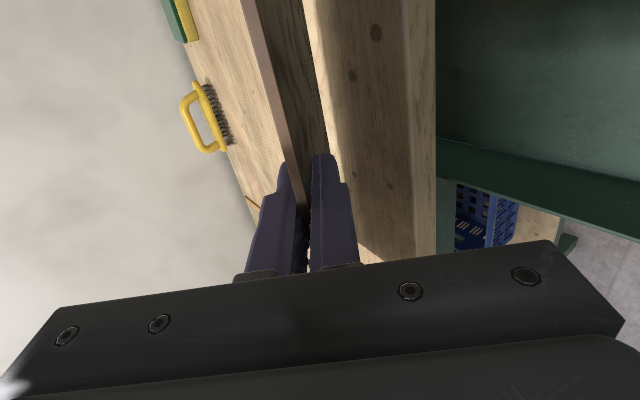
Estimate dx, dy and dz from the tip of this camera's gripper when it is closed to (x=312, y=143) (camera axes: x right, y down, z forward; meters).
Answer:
(0.000, -0.017, 0.011)

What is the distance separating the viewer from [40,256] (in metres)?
0.695

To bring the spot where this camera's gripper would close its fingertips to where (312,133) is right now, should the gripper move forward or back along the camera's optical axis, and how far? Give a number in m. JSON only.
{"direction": "forward", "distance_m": 0.020}

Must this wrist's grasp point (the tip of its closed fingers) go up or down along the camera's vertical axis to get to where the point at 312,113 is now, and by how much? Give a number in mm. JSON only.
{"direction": "up", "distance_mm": 41}

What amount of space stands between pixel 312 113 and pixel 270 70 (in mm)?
111

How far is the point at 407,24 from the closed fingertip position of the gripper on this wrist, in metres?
0.162

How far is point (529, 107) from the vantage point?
33.5 cm

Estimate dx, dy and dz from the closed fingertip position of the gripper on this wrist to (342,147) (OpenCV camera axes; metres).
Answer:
(0.032, -0.052, 0.229)

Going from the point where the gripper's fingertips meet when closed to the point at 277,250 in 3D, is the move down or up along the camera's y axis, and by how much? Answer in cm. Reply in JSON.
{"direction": "down", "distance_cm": 2.8}

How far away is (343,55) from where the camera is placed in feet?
0.996

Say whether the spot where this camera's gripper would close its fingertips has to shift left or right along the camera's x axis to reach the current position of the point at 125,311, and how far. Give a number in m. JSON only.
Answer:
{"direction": "left", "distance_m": 0.038}

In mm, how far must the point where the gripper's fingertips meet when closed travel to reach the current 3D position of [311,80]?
115

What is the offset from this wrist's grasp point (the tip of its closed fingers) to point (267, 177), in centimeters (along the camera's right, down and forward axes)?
(-10.9, -3.6, 51.9)

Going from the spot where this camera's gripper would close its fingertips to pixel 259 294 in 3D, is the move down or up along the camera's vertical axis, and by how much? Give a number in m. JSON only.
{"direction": "down", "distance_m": 0.032}

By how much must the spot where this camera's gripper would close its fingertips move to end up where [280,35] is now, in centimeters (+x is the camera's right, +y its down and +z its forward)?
(-0.9, -4.5, -4.3)

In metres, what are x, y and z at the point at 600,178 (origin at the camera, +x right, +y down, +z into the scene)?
(0.274, -0.021, 0.304)

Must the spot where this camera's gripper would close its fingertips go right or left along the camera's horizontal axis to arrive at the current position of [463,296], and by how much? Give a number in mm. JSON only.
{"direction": "right", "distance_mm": 30}

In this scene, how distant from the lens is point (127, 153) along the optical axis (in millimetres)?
725

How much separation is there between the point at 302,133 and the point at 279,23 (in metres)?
0.040
